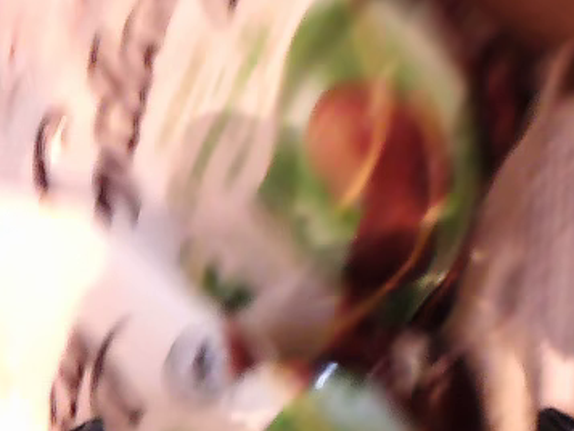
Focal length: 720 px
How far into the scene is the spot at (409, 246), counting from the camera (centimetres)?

Somewhere near 16 cm.

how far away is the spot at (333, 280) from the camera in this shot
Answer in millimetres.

Looks like 154 mm.

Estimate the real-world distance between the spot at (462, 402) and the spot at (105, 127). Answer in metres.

Roughly 0.10 m.

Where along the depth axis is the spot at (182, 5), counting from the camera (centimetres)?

16 cm or so.

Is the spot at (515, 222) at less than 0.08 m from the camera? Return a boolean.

False

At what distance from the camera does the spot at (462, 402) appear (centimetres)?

Looks like 16 cm.

